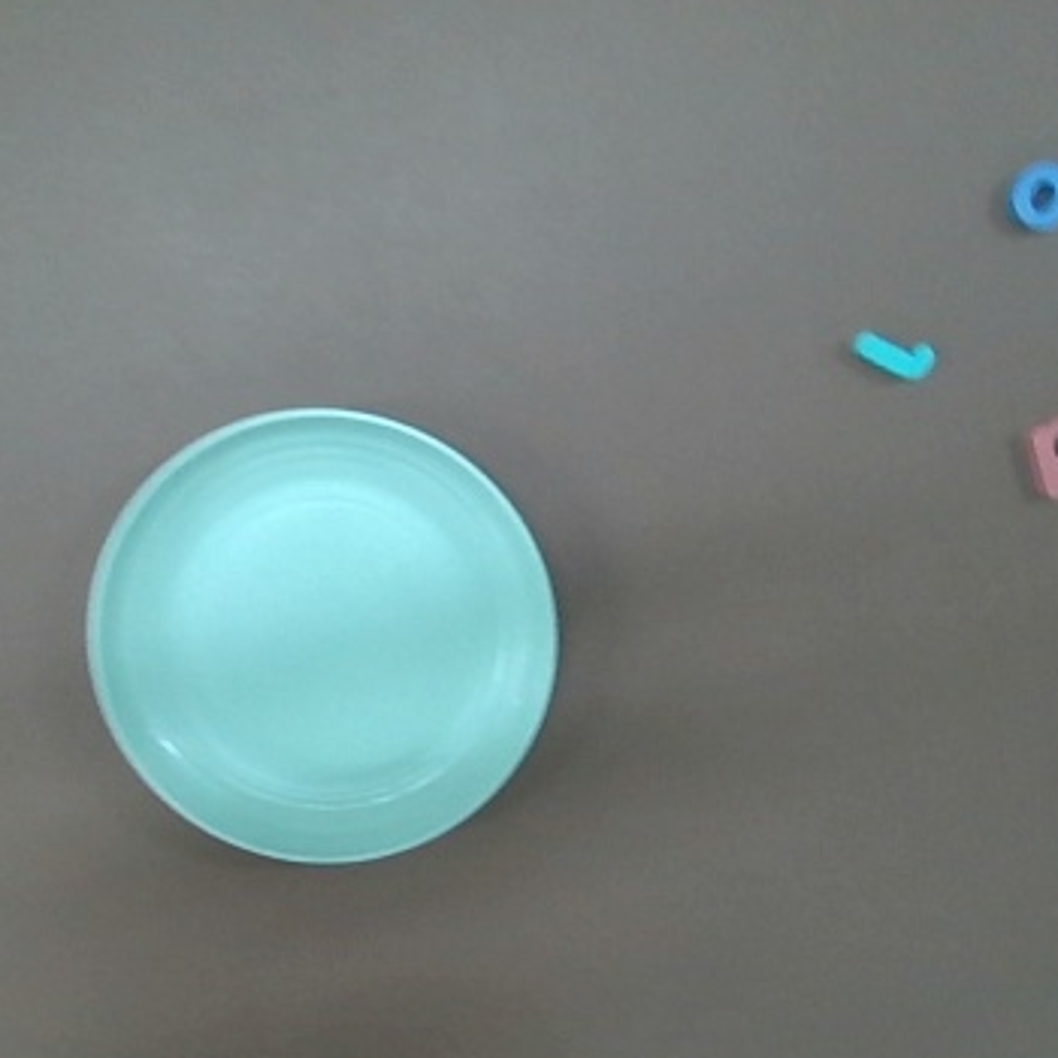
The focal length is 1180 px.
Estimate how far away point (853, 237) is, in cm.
48.5
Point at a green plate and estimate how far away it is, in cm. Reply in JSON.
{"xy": [321, 593], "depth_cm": 51.6}
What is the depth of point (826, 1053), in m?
0.577
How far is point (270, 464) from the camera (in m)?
0.498
